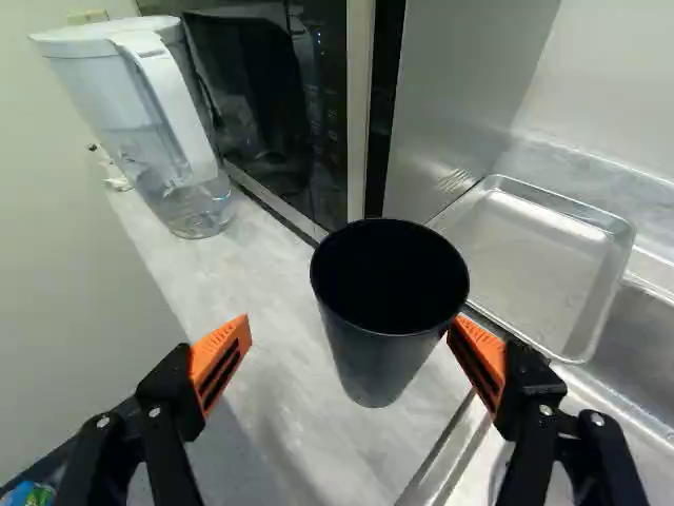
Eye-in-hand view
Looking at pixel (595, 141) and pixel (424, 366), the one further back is pixel (595, 141).
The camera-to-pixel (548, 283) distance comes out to 34.1 centimetres.
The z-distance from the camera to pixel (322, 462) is 22.0 centimetres.
